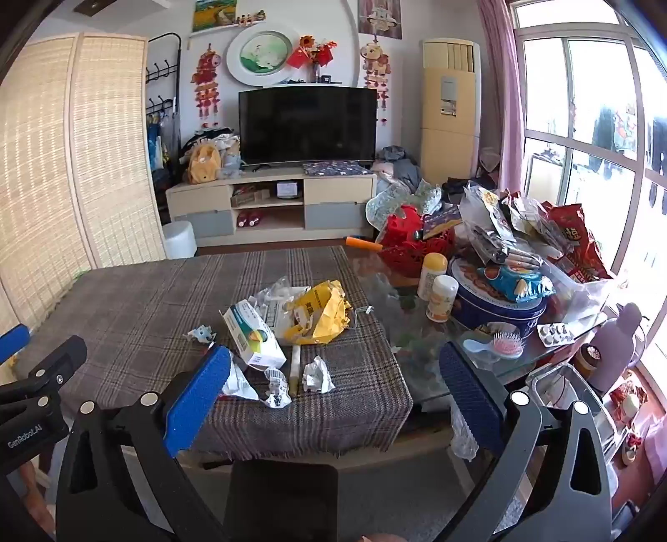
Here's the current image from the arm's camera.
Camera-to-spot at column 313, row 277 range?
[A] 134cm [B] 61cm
B
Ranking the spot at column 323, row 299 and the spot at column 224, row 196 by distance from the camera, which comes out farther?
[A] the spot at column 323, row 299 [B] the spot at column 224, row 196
B
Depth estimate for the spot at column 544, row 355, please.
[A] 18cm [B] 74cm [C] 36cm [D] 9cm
C
